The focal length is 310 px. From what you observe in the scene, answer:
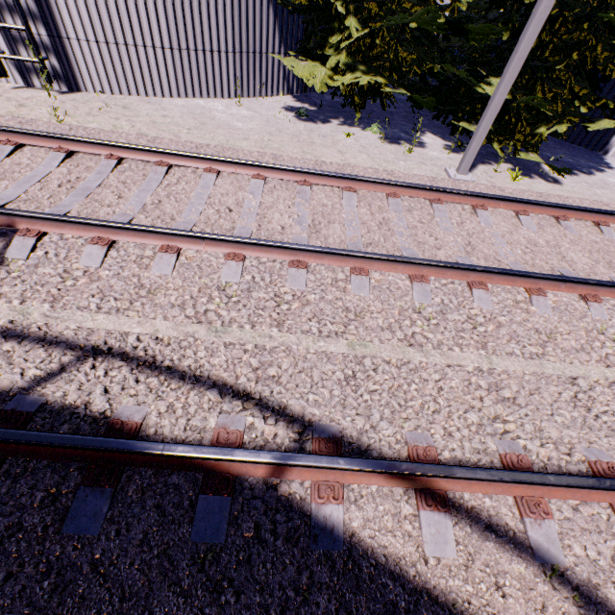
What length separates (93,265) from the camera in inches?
136

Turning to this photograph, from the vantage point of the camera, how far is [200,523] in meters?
2.00

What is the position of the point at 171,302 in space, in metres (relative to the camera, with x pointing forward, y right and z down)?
(3.33, -1.47, -0.06)

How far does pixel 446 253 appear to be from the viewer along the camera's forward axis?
4.42 meters

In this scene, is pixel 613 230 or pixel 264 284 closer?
pixel 264 284

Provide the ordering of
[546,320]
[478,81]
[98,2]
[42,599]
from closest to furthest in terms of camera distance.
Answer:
[42,599] → [546,320] → [98,2] → [478,81]

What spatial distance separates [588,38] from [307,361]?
28.6 ft

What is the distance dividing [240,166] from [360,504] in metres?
4.97

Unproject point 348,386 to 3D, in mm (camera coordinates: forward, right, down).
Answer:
(2869, 381, 740)

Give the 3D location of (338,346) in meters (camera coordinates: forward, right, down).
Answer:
(3.30, 0.33, 0.42)

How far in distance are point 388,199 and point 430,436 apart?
12.9ft

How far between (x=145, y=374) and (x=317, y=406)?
1.53m

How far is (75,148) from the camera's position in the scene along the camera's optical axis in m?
4.93

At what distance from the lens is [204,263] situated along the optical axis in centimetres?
366

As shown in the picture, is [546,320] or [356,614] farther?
[546,320]

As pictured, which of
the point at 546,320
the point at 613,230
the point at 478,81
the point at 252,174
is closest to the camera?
the point at 546,320

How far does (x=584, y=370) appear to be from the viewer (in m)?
3.50

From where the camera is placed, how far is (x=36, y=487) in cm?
203

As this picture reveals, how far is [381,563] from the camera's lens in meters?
1.99

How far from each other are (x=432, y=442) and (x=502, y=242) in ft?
12.2

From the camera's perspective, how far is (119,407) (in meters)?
2.42

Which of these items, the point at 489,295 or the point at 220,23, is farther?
the point at 220,23

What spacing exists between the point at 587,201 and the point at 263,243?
7.18 meters
